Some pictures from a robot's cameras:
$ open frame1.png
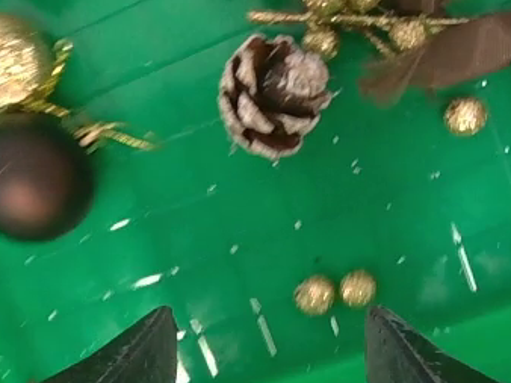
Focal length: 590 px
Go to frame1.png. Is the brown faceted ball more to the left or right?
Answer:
Left
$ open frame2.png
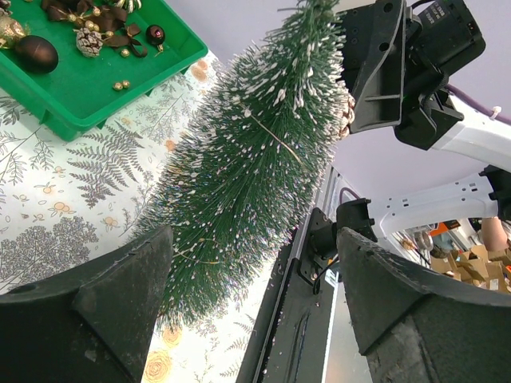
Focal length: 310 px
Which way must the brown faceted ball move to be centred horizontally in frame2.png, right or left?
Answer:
Right
